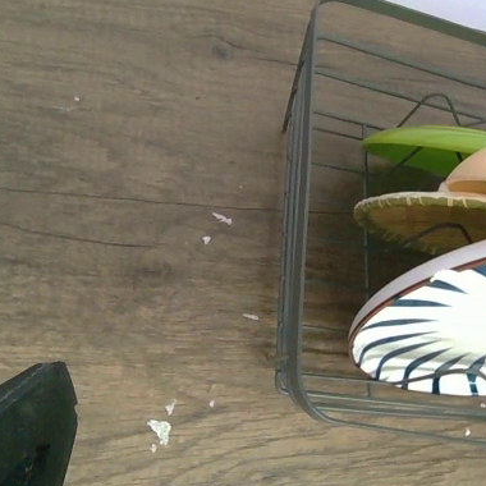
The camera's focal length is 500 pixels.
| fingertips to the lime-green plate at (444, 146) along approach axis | 201 mm |
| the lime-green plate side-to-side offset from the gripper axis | right by 91 mm |
